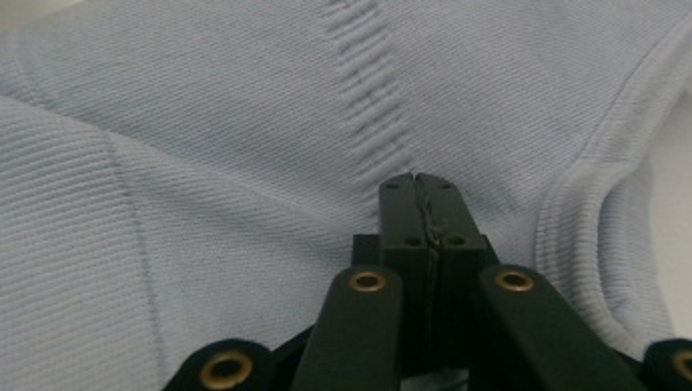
- Please tell me the depth of pixel (x=217, y=173) as seen from the camera.
- 10.0 cm
- Tell me the distance between the camera and the sweater at (x=201, y=111).
- 9.9 cm
- 5 cm: is pixel (x=390, y=211) farther than that from the camera? Answer yes or no.
- yes
- What's the distance to pixel (x=382, y=179) from the camera position?
- 11.3 cm
